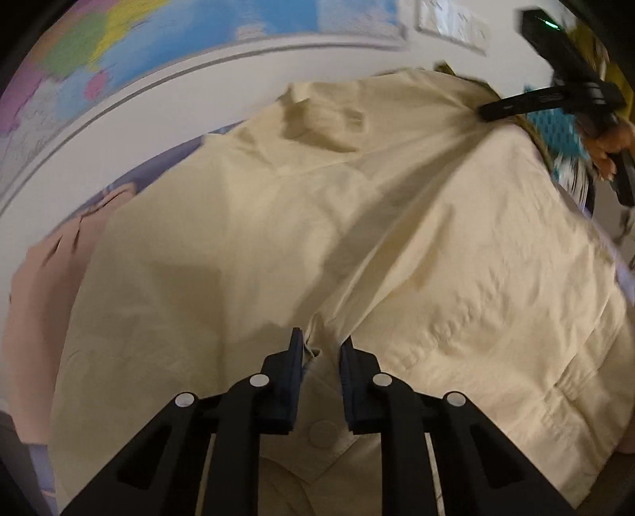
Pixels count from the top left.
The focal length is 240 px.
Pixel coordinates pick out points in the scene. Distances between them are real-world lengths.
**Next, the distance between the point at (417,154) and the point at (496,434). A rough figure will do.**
22 cm.

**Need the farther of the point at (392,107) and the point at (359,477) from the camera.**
The point at (392,107).

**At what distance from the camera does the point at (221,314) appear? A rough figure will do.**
14 cm.

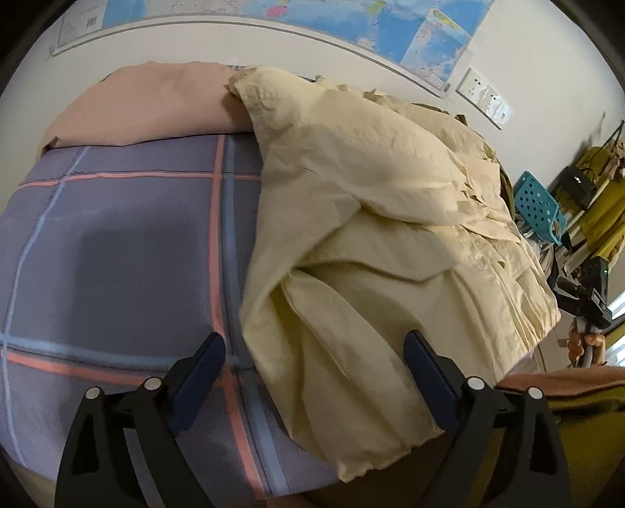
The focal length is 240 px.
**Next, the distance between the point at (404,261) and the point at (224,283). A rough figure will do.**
11 cm.

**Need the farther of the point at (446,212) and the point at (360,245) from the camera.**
The point at (446,212).

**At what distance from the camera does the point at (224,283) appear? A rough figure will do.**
14 cm.

